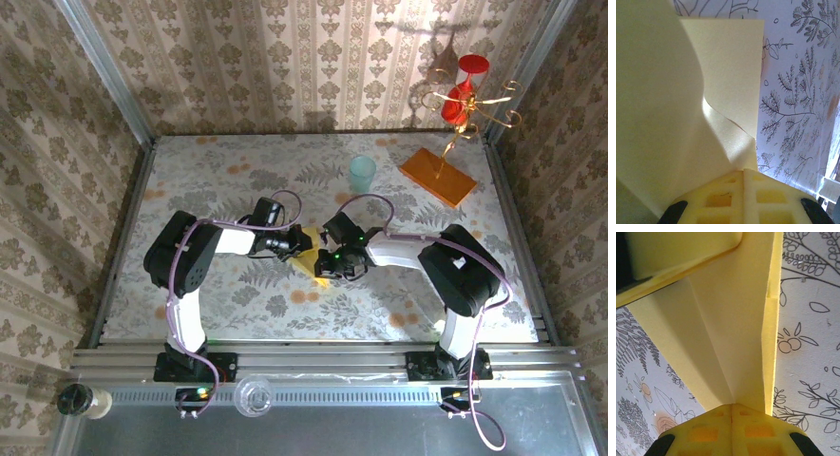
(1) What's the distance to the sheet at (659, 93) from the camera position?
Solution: Around 5.1 centimeters.
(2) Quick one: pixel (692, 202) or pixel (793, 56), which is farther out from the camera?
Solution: Pixel (793, 56).
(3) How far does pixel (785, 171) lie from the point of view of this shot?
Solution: Around 16.1 centimeters.
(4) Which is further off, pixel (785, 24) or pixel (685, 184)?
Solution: Pixel (785, 24).
